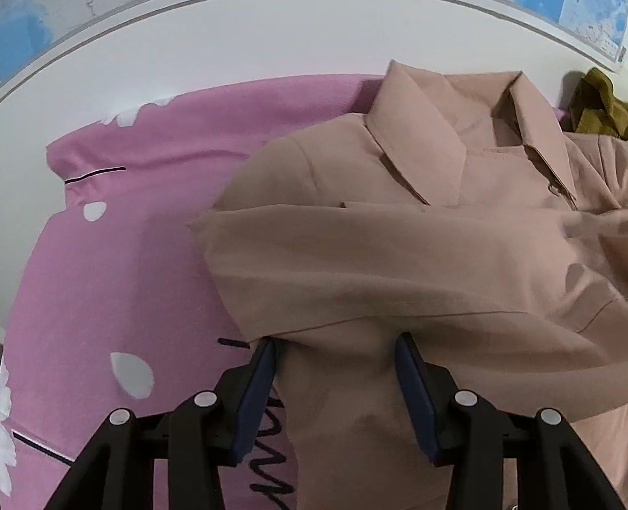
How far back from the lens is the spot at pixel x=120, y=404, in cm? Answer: I'd estimate 12.8cm.
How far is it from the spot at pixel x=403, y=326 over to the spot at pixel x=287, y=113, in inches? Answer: It's about 8.6in.
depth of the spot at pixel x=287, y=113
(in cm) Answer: Close to 25.1cm.
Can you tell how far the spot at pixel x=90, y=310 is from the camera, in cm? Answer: I'd estimate 16.3cm.
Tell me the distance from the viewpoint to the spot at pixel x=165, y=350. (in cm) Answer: Roughly 15.1cm.
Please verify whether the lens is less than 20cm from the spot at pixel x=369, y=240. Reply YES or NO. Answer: YES.
